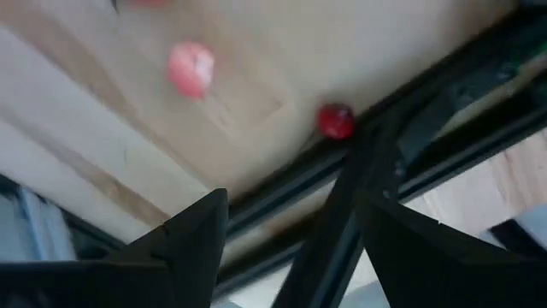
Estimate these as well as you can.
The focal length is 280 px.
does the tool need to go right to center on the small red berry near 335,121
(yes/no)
Yes.
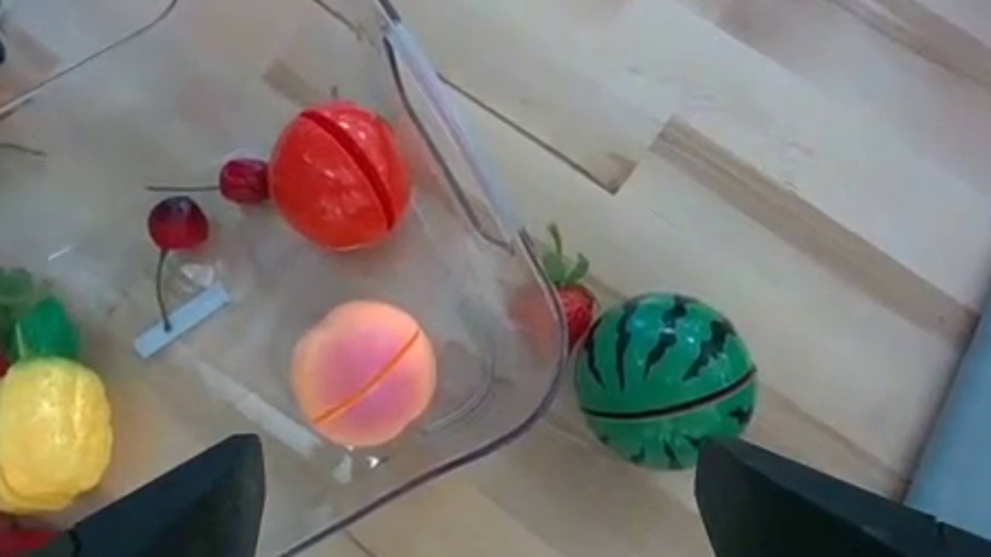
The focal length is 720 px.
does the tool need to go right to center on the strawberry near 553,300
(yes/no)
Yes.
